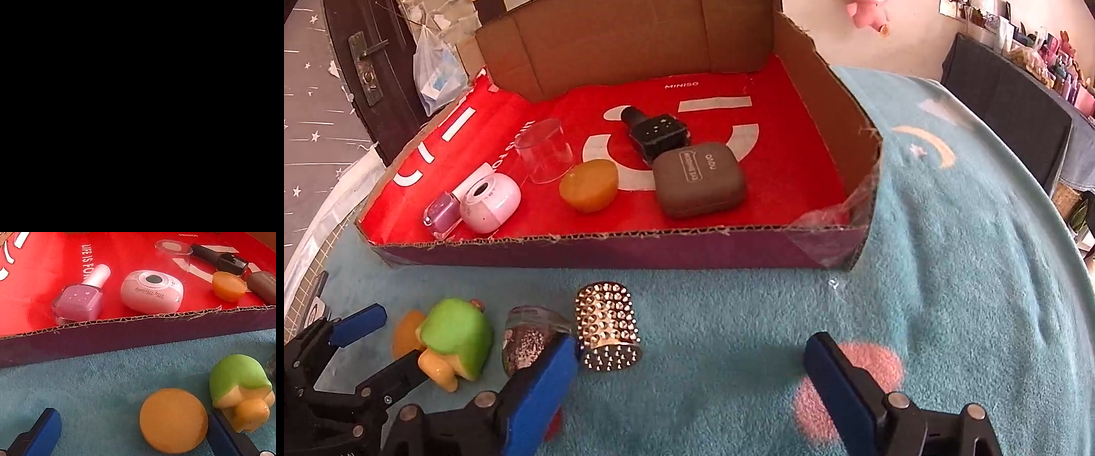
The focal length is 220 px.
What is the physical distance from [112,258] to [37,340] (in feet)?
0.54

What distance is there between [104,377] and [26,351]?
54mm

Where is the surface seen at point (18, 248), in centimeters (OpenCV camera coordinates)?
(-13.1, -10.8, 19.6)

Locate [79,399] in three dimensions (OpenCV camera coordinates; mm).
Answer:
(-36, 34, 128)

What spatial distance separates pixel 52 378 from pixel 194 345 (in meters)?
0.11

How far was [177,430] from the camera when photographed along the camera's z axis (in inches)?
4.03

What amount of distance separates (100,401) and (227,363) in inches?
3.15

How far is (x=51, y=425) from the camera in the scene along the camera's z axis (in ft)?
0.32

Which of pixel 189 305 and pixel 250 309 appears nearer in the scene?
pixel 250 309

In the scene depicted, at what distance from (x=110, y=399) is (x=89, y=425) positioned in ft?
0.07

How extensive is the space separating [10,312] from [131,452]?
134mm

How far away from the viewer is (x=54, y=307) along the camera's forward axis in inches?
6.04

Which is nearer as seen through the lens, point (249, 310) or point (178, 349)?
point (249, 310)

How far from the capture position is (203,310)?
12.4cm

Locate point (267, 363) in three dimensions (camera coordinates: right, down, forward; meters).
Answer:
(0.103, 0.014, 0.149)

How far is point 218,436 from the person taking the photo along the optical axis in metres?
0.09

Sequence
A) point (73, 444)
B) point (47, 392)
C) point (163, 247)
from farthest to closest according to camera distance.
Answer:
point (163, 247) → point (47, 392) → point (73, 444)

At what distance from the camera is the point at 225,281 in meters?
0.20

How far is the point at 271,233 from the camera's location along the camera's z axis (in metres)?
0.25

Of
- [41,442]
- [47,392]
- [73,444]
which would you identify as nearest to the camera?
[41,442]

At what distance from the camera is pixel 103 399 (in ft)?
0.42

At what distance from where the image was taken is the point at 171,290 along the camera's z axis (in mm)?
164

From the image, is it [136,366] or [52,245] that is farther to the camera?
[52,245]
